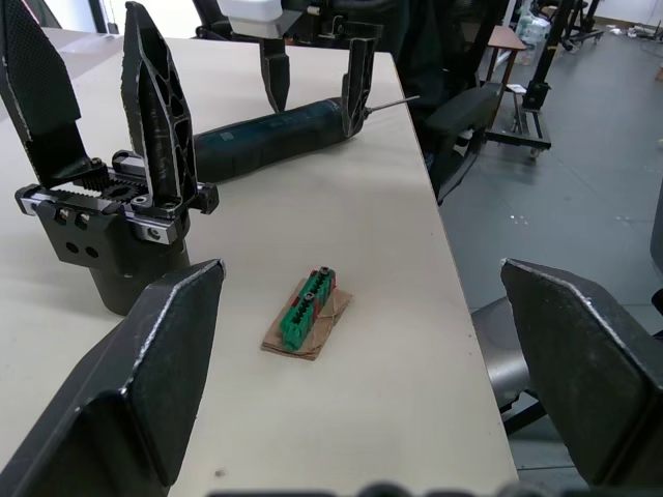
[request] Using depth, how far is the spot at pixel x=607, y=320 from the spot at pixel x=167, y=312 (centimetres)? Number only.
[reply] 7.3
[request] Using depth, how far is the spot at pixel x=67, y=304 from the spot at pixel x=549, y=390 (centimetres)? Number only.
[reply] 21.9
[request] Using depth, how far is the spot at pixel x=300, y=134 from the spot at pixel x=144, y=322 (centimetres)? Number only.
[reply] 28.9
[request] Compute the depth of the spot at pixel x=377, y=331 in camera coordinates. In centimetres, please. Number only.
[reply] 20.0
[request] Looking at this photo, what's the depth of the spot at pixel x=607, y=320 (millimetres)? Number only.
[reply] 66
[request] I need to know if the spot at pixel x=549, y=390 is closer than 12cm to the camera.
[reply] yes
